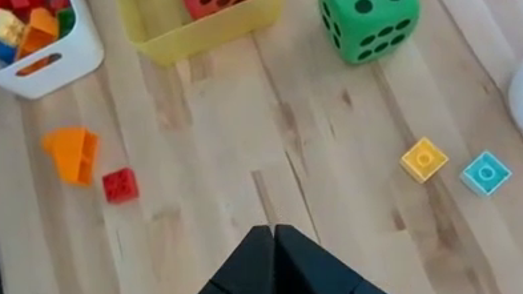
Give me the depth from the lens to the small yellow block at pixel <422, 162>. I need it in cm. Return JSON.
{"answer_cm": 43}
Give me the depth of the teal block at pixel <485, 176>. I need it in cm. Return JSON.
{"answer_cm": 42}
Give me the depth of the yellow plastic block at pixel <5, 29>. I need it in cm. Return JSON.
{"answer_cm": 51}
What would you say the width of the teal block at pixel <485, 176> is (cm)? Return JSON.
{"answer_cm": 4}
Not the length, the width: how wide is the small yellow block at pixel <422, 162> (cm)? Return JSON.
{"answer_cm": 4}
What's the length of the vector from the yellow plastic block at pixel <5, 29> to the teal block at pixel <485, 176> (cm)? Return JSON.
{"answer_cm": 55}
